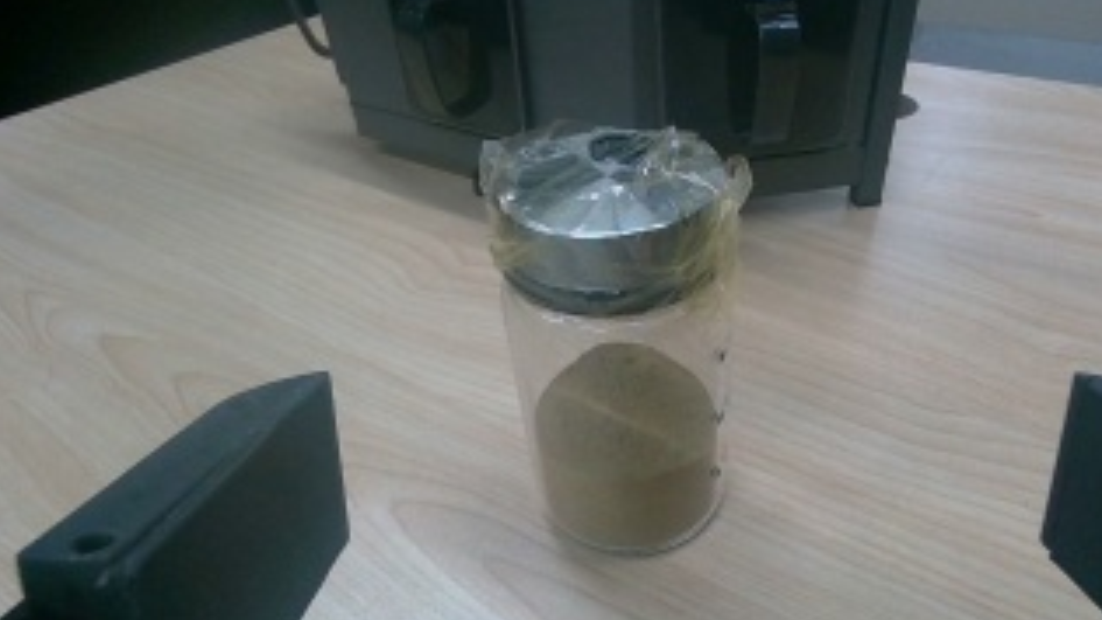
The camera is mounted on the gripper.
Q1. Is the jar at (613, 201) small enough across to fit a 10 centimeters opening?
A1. yes

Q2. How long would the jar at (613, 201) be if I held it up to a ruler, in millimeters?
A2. Roughly 123 millimeters.

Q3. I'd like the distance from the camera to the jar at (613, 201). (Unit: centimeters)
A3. Approximately 18.1 centimeters.

